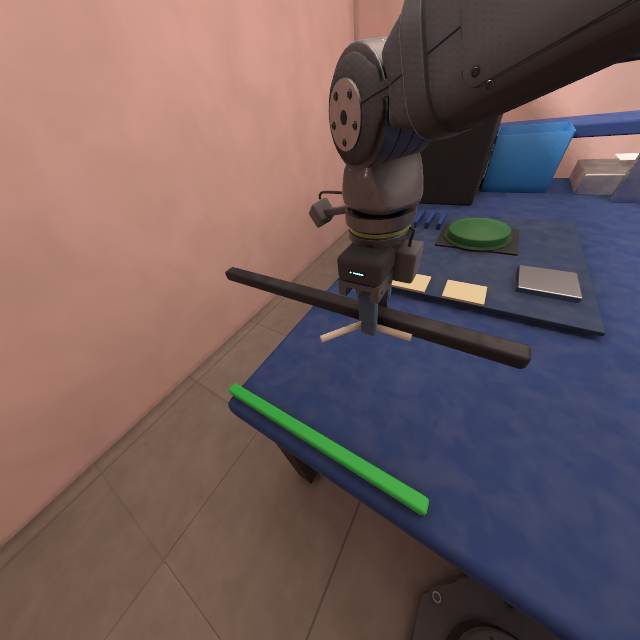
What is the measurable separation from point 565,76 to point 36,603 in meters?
1.860

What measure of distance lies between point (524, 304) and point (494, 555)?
1.917 ft

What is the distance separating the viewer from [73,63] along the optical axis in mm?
833

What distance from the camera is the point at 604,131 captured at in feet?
3.890

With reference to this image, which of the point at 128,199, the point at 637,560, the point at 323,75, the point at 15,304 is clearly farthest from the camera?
the point at 323,75

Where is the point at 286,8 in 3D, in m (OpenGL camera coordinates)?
(-0.211, 1.959, -1.453)

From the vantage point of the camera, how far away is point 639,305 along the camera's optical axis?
2.035 feet

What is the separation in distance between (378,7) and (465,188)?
6.609 feet

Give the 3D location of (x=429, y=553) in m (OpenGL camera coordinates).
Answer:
(0.402, -0.857, -0.848)

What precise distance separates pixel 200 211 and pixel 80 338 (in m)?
0.875

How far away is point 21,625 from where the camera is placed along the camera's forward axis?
33.58 inches

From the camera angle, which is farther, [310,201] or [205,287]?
[310,201]

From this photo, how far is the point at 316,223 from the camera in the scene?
30.0 centimetres

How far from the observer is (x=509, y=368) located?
1.771 feet

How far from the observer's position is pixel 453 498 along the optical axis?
0.387 meters

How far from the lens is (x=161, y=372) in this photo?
4.687 feet

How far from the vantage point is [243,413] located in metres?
0.551

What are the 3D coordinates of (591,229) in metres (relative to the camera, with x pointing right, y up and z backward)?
(1.074, 0.358, -0.914)

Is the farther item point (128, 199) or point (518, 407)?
point (128, 199)

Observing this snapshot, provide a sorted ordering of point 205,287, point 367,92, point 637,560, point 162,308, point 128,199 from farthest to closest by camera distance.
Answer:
point 205,287, point 162,308, point 128,199, point 637,560, point 367,92

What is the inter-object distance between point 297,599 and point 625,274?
4.979ft

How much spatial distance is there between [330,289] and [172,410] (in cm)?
128.5

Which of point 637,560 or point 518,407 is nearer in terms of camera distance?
point 637,560
